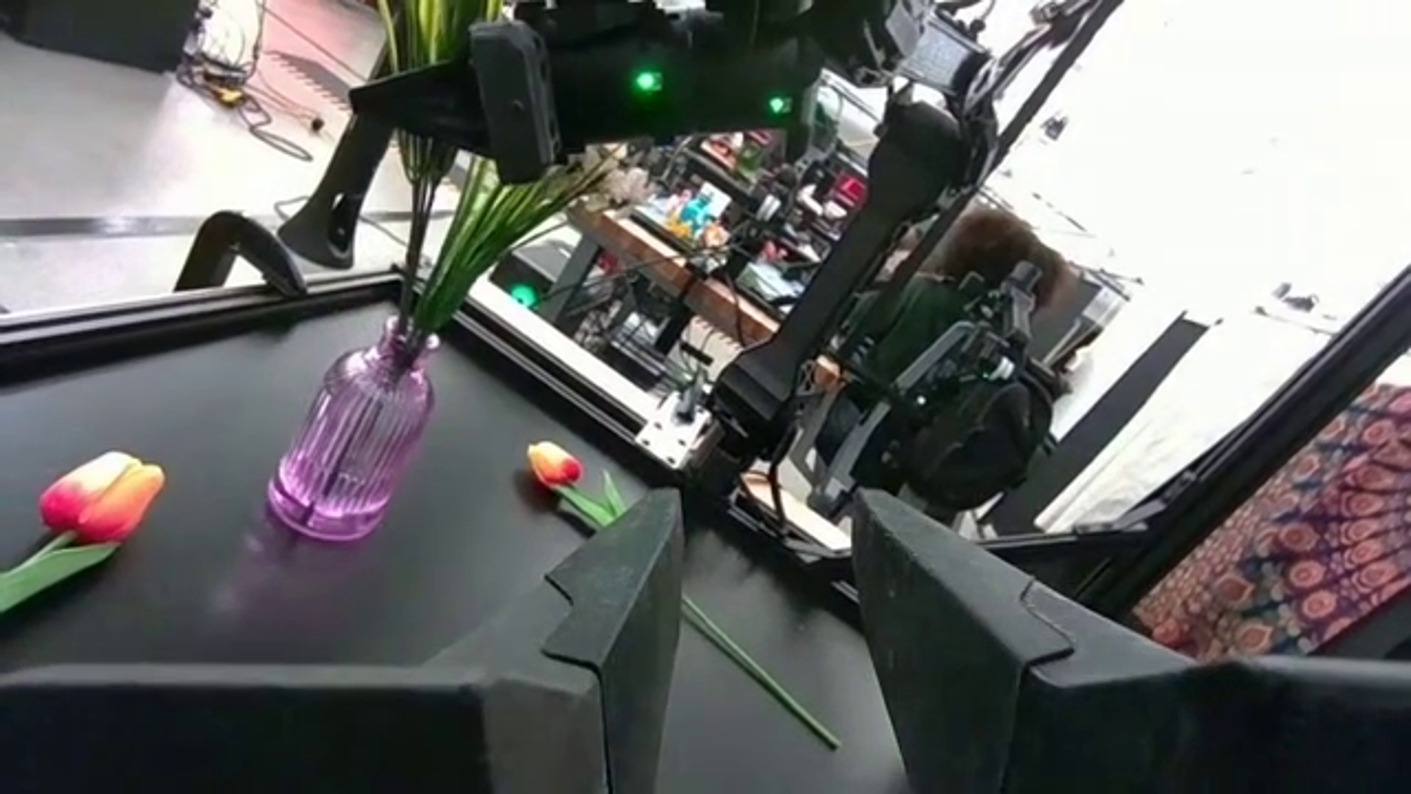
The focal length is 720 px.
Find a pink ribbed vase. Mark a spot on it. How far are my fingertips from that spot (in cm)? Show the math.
Where the fingertips would meet: pixel (776, 527), depth ≈ 11.0 cm
Pink ribbed vase: pixel (345, 462), depth ≈ 38.6 cm
Forward = object depth − fingertip depth = 38.6 − 11.0 = 27.6 cm
Right of the fingertips ≈ -20.9 cm
Down from the fingertips ≈ 1.3 cm
Distance = √(forward² + right² + down²) = √(27.6² + (-20.9)² + 1.3²) = 34.6 cm
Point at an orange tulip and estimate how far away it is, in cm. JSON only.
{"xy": [95, 503], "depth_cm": 30.7}
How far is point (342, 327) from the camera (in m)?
0.593
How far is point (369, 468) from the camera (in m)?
0.388
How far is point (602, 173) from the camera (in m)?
0.336
